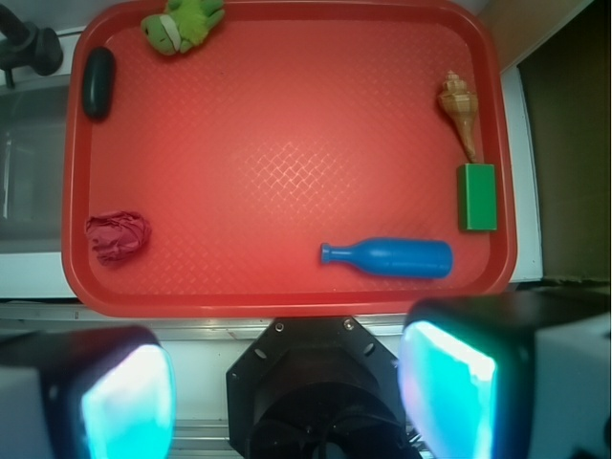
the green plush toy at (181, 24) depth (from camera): 0.282 meters
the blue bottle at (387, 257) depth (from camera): 0.274 meters
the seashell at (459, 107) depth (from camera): 0.291 meters
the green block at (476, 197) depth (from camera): 0.288 meters
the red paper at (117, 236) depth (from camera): 0.247 meters
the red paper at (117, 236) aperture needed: 0.047 meters
